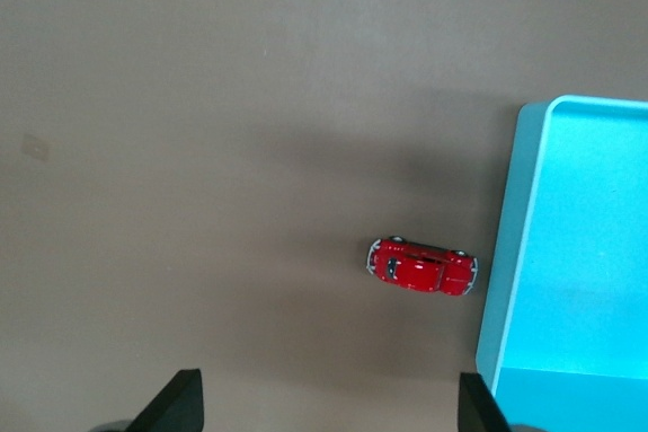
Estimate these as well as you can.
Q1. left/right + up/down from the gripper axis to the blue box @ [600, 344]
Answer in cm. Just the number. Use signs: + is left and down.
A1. (-28.6, 11.6)

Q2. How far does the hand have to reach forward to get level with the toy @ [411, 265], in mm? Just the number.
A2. 281

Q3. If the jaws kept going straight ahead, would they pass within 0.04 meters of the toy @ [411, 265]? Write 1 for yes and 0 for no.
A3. 0

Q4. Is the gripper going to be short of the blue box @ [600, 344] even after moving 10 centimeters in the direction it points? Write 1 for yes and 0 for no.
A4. 1

